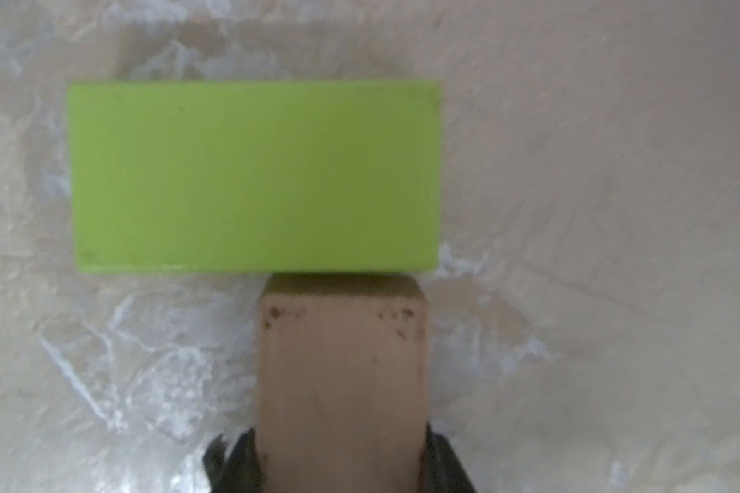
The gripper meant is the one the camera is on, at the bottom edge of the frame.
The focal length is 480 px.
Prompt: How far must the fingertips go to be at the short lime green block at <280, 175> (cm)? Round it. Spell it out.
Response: six centimetres

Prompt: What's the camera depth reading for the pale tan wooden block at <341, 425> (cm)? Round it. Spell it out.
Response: eight centimetres

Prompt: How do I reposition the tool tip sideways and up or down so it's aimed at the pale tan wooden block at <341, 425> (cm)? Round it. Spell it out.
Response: zero centimetres left, then two centimetres up

